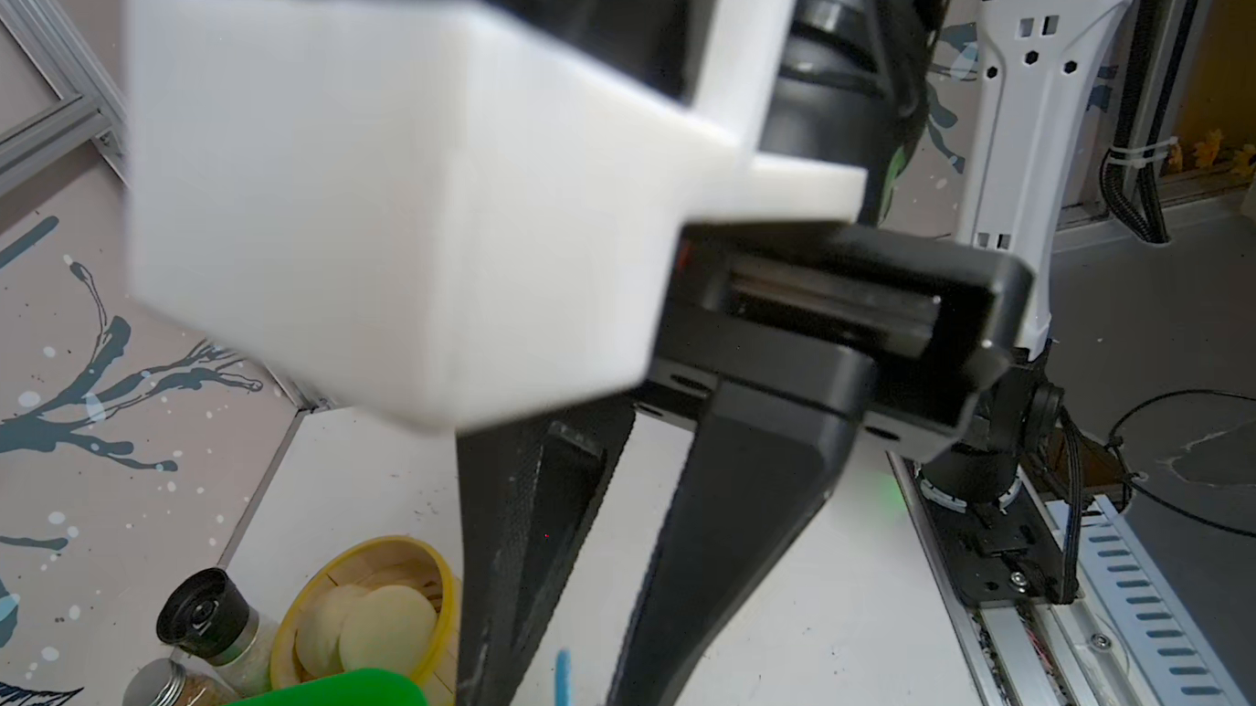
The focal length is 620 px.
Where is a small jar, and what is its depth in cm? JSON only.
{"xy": [212, 622], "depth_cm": 48.5}
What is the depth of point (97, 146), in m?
0.689
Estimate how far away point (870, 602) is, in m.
0.461
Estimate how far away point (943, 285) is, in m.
0.097
